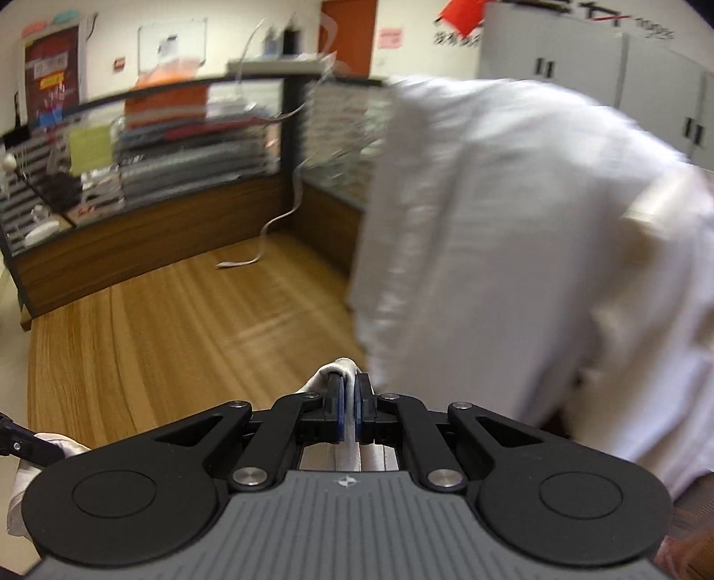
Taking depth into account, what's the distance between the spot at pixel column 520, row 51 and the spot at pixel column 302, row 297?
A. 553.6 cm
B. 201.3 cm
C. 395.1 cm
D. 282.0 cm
B.
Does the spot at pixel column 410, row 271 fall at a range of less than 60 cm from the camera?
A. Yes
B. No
A.
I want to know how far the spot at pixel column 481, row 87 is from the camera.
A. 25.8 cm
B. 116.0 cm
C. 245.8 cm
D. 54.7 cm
A.
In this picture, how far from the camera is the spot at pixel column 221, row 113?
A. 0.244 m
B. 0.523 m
B.
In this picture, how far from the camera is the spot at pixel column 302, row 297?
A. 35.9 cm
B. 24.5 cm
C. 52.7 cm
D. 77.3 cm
C.
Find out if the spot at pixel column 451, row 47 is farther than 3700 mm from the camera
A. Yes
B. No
B.
